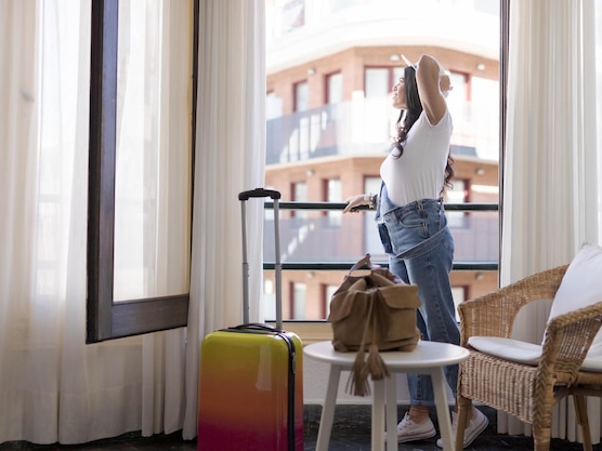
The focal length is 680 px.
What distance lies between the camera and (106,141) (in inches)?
93.7

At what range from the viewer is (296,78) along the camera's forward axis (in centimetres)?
1382

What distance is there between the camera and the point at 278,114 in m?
14.2

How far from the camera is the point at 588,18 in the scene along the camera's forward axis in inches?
112

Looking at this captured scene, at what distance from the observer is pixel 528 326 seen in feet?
9.43

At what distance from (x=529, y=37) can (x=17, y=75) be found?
215 cm

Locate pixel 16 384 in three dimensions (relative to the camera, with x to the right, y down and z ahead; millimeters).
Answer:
(-1151, 645, 2753)

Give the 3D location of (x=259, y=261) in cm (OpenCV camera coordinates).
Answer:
(-18, 16, 298)

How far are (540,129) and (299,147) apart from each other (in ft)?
33.4

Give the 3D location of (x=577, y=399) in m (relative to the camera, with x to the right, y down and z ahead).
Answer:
(1.04, 0.66, 2.53)

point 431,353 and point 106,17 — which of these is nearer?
point 431,353

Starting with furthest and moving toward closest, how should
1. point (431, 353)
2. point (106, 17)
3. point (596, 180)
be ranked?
point (596, 180), point (106, 17), point (431, 353)

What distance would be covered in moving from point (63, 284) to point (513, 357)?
71.5 inches

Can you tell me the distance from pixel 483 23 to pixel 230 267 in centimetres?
774

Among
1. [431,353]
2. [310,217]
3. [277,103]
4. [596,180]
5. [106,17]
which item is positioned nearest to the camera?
[431,353]

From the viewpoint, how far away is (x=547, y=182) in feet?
9.49

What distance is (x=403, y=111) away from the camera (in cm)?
293

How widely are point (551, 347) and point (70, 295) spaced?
1.86 metres

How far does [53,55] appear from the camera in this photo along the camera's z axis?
2.79 m

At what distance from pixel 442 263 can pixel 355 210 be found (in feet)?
1.85

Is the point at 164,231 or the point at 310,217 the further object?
the point at 310,217

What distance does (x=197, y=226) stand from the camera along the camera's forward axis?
300 centimetres

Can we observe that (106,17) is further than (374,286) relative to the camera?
Yes
